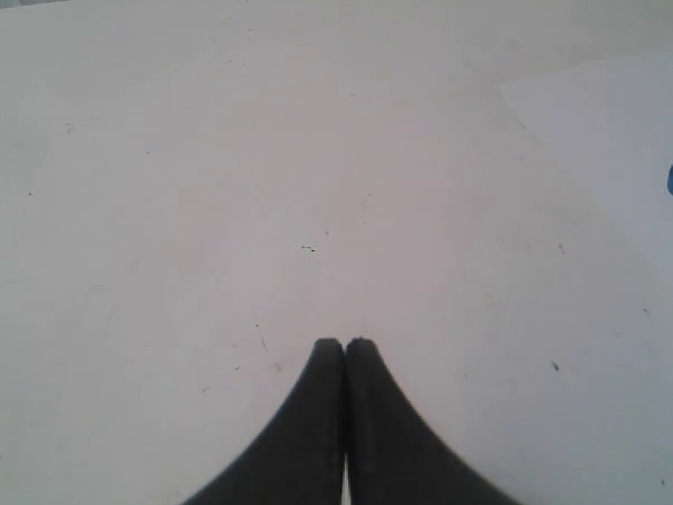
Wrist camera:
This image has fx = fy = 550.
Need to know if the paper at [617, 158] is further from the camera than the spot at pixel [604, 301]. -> yes
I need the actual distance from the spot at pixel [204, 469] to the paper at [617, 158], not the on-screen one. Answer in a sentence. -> Going straight from the spot at pixel [204, 469] to the paper at [617, 158] covers 281 millimetres.
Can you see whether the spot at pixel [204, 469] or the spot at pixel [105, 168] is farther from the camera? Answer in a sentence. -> As for the spot at pixel [204, 469] and the spot at pixel [105, 168], the farther away is the spot at pixel [105, 168].
